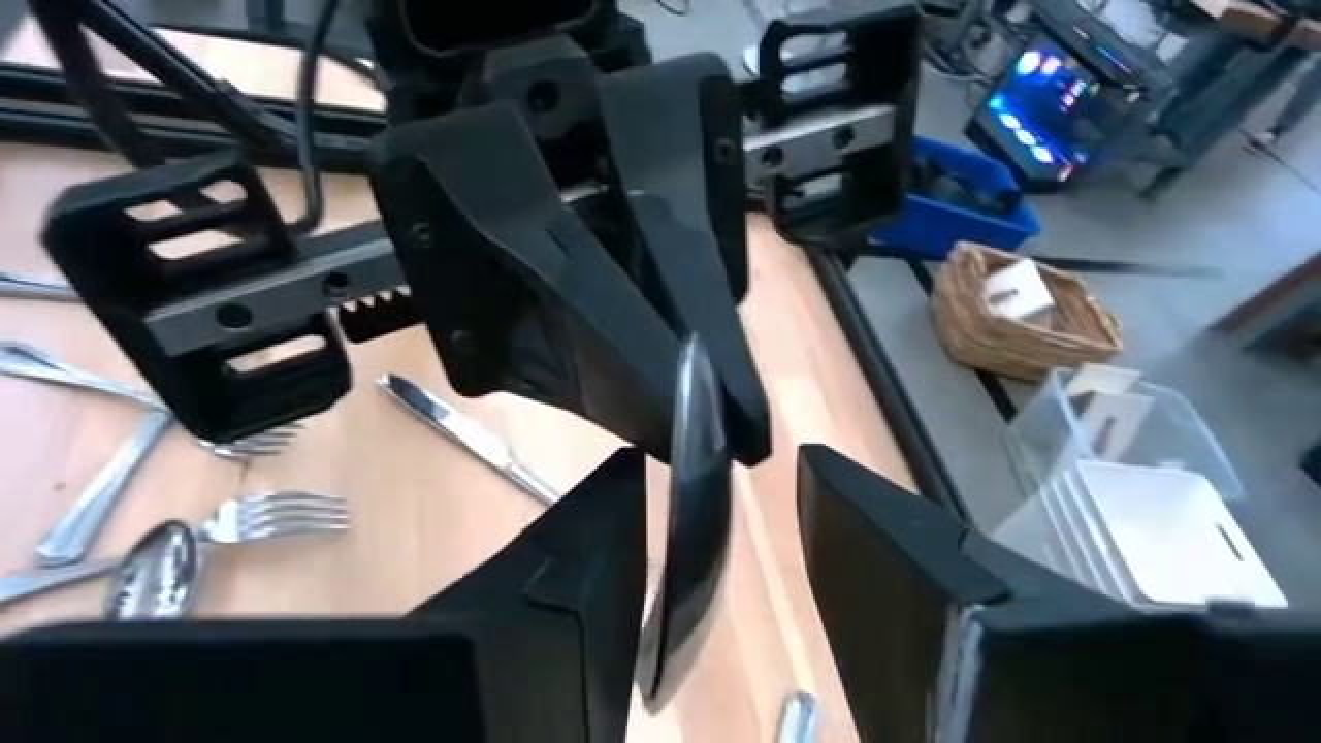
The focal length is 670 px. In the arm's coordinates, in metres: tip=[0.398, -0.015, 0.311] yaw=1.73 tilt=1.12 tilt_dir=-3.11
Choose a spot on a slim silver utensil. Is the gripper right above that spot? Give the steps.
Slim silver utensil: at (692, 475)
Where the gripper would land: (722, 480)
Offset right in the image ≈ -0.011 m
Offset up in the image ≈ -0.013 m
Image right, in the arm's axes = (cos(yaw), sin(yaw)) = (cos(1.73), sin(1.73)) = (-0.159, 0.987)
Image up, in the arm's axes = (-sin(yaw), cos(yaw)) = (-0.987, -0.159)
Move = offset right × image right + offset up × image up = -0.011 × (-0.159, 0.987) + (-0.013) × (-0.987, -0.159) = (0.015, -0.009) m
Target = tip + move = (0.398, -0.015) + (0.015, -0.009) = (0.413, -0.024) m
Distance to move = √(0.015² + (-0.009)²) = 0.017 m
Lined up (within 0.02 m)? 0.017 < 0.02, so yes
